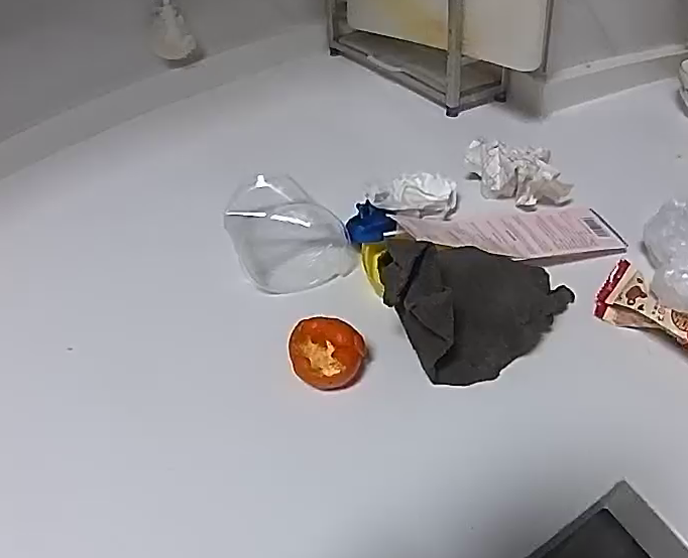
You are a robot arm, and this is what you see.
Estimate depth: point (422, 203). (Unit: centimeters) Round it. 44 centimeters
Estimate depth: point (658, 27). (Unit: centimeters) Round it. 66 centimeters
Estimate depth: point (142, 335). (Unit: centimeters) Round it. 40 centimeters
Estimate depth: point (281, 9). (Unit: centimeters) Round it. 68 centimeters
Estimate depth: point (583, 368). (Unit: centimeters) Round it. 37 centimeters
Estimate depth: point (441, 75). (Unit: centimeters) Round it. 63 centimeters
